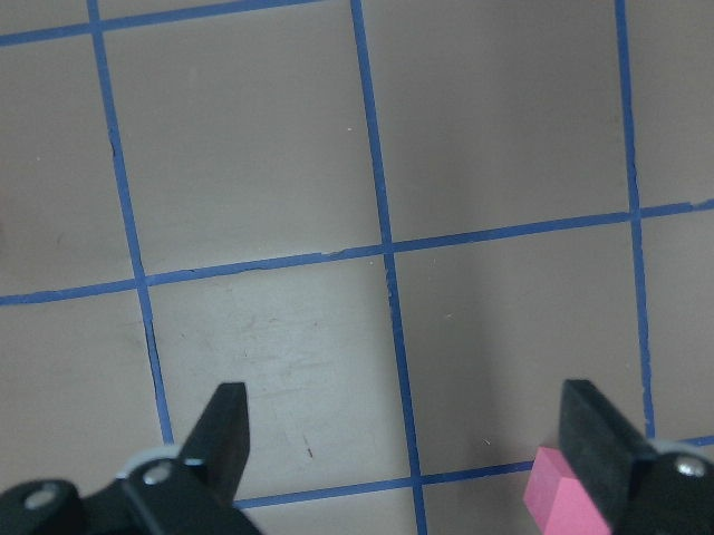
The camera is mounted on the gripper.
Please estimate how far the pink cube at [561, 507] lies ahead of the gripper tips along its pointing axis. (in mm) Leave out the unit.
263
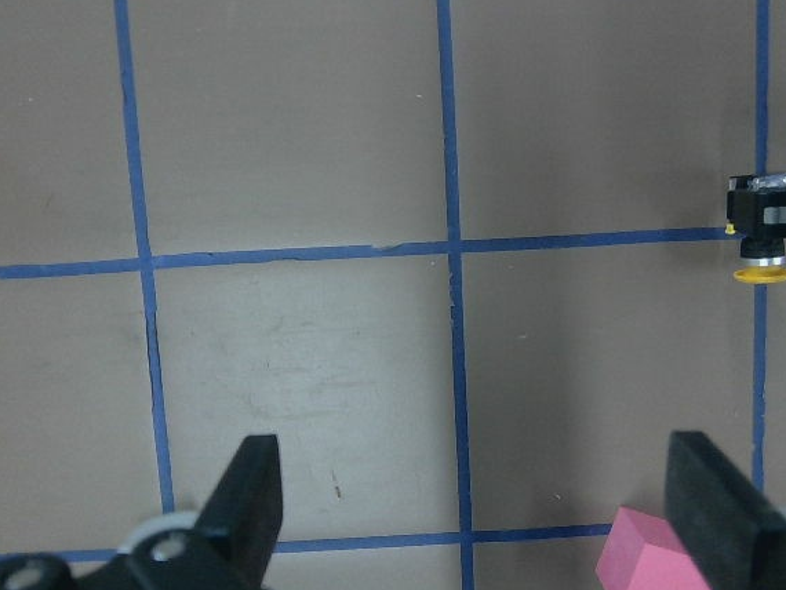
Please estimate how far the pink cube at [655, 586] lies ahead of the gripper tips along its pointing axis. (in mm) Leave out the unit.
265
